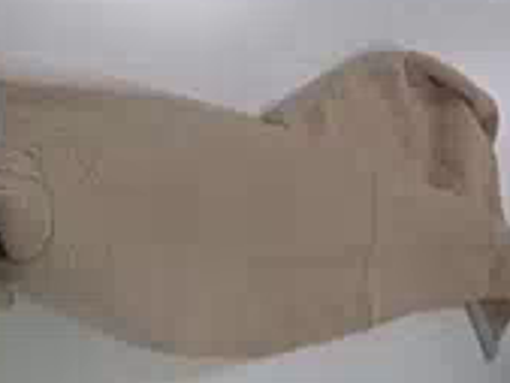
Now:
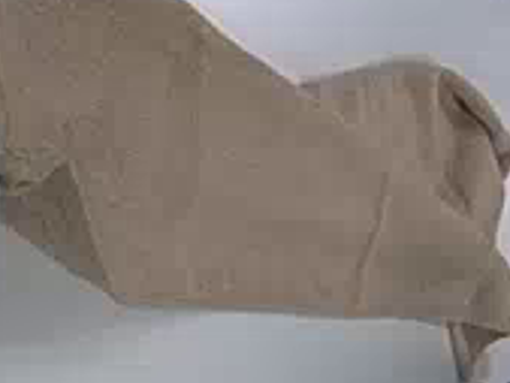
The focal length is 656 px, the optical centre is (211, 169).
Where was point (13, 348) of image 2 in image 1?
out of view
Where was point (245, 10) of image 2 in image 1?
[189, 63]
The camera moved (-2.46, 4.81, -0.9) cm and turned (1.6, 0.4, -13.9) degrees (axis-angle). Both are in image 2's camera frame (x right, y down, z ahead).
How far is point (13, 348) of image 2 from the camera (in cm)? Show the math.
In image 1: out of view, so can't triangulate
Estimated depth ≈ 31.8 cm
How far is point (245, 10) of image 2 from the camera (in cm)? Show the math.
In image 1: (189, 63)
Lens distortion: small
Corrected for the turn = (189, 63) rotated by (-1.6, -0.4, 13.9) degrees = (208, 79)
Disparity in y = 79 − 10 = 69 px
Pixels from centre = 79 − 169 = -90 px
Depth = (focal length × move down − pixels from centre × move ahead) / disparity = (656 × 4.81 − (-90) × (-0.9)) / 69 = (3155.36 − 81) / 69 = 3074.36 / 69 = 44.6 cm
